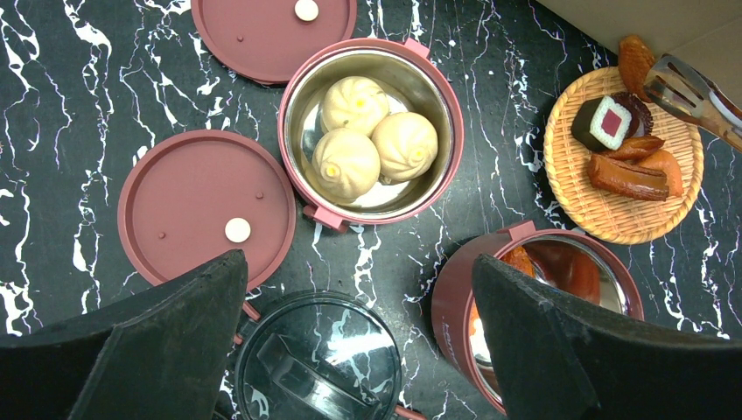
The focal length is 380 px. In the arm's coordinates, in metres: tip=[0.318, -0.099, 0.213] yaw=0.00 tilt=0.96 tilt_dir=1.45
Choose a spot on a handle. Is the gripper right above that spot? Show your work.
Handle: at (295, 376)
Going straight down, the gripper lands at: (323, 248)
Error right in the image ≈ -0.024 m
Error up in the image ≈ -0.097 m
Image right, in the arm's axes = (cos(yaw), sin(yaw)) = (cos(0.00), sin(0.00)) = (1.000, 0.000)
Image up, in the arm's axes = (-sin(yaw), cos(yaw)) = (0.000, 1.000)
Move = error right × image right + error up × image up = -0.024 × (1.000, 0.000) + (-0.097) × (0.000, 1.000) = (-0.024, -0.097) m
Target = tip + move = (0.318, -0.099) + (-0.024, -0.097) = (0.294, -0.196) m
Distance to move = √((-0.024)² + (-0.097)²) = 0.100 m
Lined up (within 0.02 m)? 0.100 ≥ 0.02, so no
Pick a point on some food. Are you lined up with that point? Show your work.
Food: at (353, 102)
Going straight down, the gripper lands at: (323, 248)
Error right in the image ≈ 0.021 m
Error up in the image ≈ 0.120 m
Image right, in the arm's axes = (cos(yaw), sin(yaw)) = (cos(0.00), sin(0.00)) = (1.000, 0.000)
Image up, in the arm's axes = (-sin(yaw), cos(yaw)) = (0.000, 1.000)
Move = error right × image right + error up × image up = 0.021 × (1.000, 0.000) + 0.120 × (0.000, 1.000) = (0.021, 0.120) m
Target = tip + move = (0.318, -0.099) + (0.021, 0.120) = (0.339, 0.021) m
Distance to move = √(0.021² + 0.120²) = 0.122 m
Lined up (within 0.02 m)? 0.122 ≥ 0.02, so no
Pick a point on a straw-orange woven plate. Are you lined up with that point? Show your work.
Straw-orange woven plate: at (625, 220)
Going straight down, the gripper lands at: (323, 248)
Error right in the image ≈ 0.300 m
Error up in the image ≈ 0.026 m
Image right, in the arm's axes = (cos(yaw), sin(yaw)) = (cos(0.00), sin(0.00)) = (1.000, 0.000)
Image up, in the arm's axes = (-sin(yaw), cos(yaw)) = (0.000, 1.000)
Move = error right × image right + error up × image up = 0.300 × (1.000, 0.000) + 0.026 × (0.000, 1.000) = (0.300, 0.026) m
Target = tip + move = (0.318, -0.099) + (0.300, 0.026) = (0.618, -0.073) m
Distance to move = √(0.300² + 0.026²) = 0.301 m
Lined up (within 0.02 m)? 0.301 ≥ 0.02, so no
